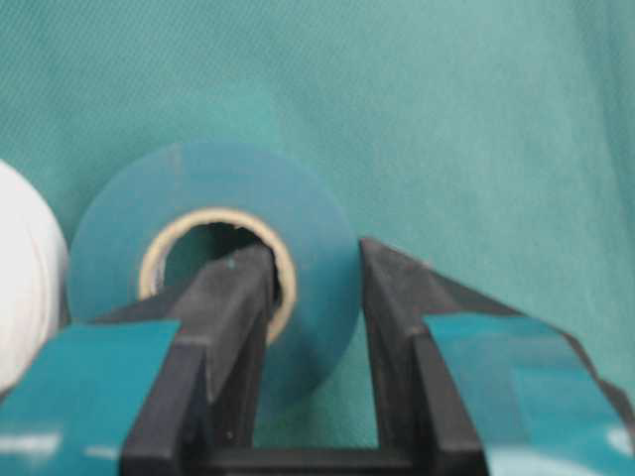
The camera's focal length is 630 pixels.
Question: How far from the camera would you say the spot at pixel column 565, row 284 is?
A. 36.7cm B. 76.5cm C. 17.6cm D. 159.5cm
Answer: C

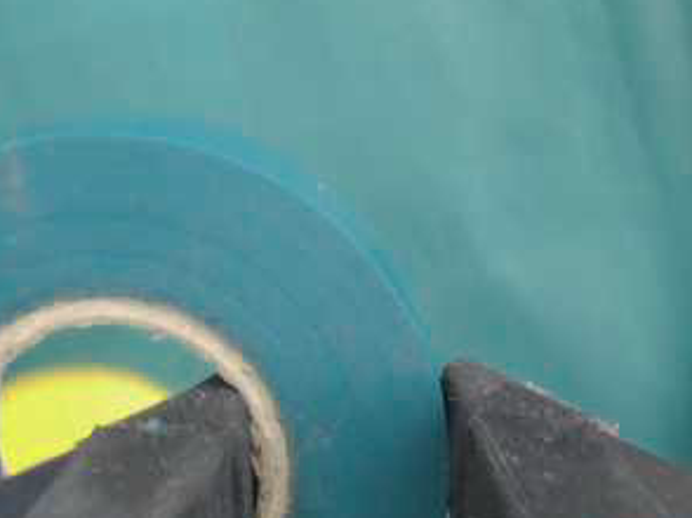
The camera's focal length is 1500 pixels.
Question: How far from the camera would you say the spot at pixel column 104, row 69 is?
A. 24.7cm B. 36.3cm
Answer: B

